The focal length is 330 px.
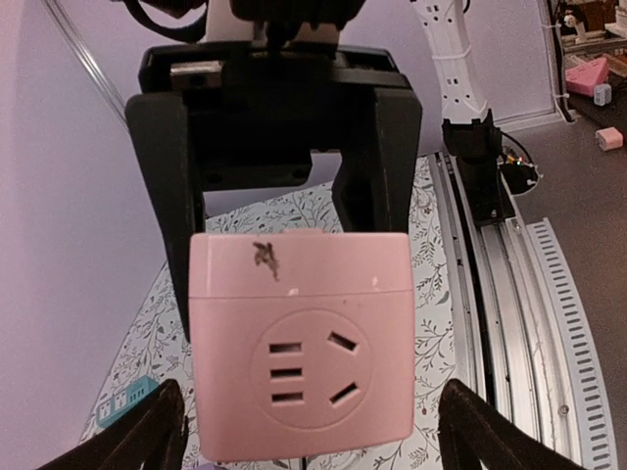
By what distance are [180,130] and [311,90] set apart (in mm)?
47

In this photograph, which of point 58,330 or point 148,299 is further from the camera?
point 148,299

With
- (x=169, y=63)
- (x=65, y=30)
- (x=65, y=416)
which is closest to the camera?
(x=169, y=63)

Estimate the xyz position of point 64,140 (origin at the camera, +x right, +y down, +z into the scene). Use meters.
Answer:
(-0.587, -0.214, 0.630)

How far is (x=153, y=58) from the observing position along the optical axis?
3.92 inches

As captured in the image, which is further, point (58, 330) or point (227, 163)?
point (58, 330)

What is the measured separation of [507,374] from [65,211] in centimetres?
85.6

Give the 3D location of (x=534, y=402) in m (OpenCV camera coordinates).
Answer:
(0.239, 0.185, 0.269)

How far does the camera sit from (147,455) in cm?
6.9

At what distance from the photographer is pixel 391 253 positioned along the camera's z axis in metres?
0.086

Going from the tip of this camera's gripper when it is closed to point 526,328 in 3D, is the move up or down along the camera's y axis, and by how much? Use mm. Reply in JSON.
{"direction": "down", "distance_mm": 65}

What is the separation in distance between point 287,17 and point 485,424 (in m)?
0.115

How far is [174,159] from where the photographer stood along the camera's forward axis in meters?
0.093

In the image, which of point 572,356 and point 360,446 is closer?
point 360,446

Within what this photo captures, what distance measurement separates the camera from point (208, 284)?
0.250ft

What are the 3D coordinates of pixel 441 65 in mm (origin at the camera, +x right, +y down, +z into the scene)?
(178, -224, 393)

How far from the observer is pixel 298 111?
0.116 m

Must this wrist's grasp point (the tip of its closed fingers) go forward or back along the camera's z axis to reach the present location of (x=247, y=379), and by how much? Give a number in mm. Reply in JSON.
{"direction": "back", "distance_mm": 19}

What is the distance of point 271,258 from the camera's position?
0.080 m

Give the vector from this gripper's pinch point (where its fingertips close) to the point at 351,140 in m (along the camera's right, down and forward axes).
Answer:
(0.016, -0.089, 0.041)

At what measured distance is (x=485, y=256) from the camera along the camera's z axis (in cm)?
44.1

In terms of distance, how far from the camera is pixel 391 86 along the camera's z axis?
4.32 inches

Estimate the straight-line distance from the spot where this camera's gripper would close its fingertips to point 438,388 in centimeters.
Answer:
31.6

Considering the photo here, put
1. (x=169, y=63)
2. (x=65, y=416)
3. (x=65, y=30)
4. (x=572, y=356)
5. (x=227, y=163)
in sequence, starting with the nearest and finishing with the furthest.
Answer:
(x=169, y=63) < (x=227, y=163) < (x=572, y=356) < (x=65, y=416) < (x=65, y=30)

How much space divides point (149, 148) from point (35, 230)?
69.4 centimetres

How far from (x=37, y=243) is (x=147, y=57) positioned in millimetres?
680

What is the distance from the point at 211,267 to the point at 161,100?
0.184 ft
